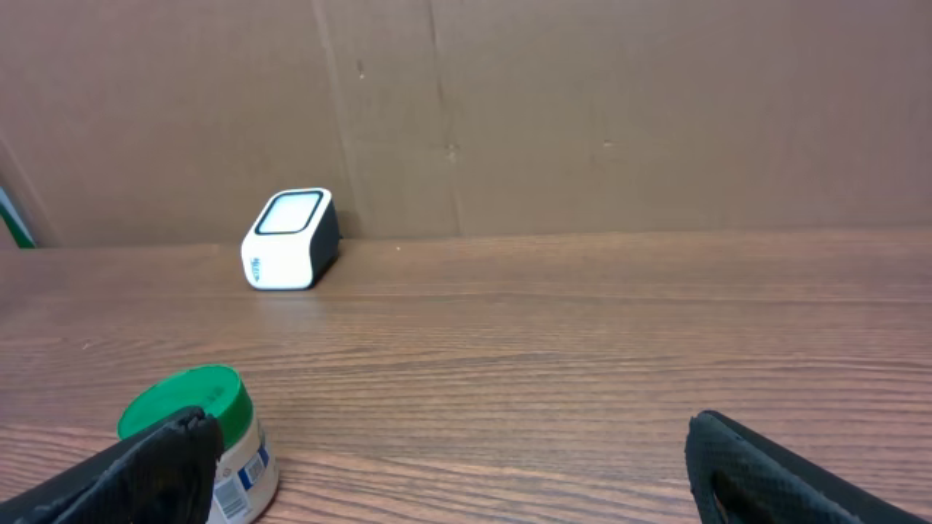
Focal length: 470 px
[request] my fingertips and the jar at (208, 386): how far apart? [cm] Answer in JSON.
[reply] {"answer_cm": 23.9}
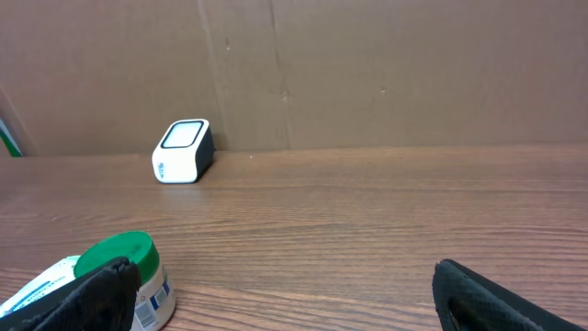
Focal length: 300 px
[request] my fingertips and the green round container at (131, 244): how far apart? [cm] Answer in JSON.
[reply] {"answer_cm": 23.9}
